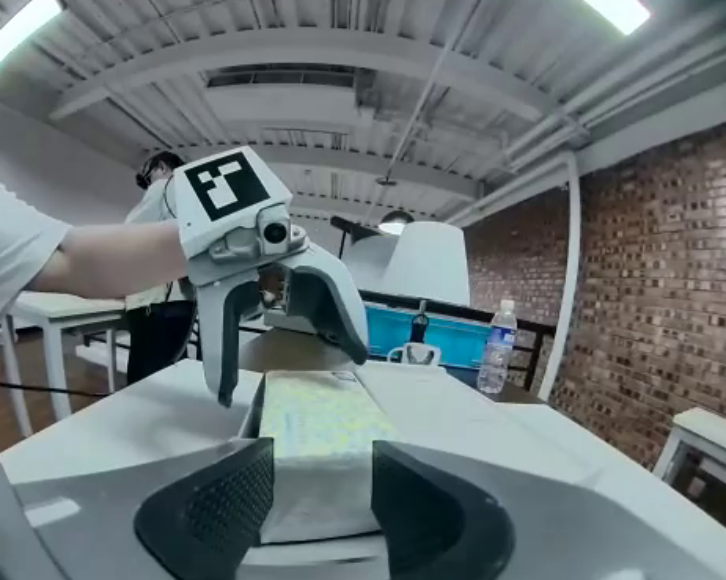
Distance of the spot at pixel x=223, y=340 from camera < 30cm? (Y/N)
Y
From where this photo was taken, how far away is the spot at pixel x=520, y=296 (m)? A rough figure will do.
2.54m
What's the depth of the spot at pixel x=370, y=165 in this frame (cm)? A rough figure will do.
342cm
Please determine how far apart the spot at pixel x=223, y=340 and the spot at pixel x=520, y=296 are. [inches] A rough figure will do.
120in
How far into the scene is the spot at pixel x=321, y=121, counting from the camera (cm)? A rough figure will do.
235cm
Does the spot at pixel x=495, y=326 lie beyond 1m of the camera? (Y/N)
N
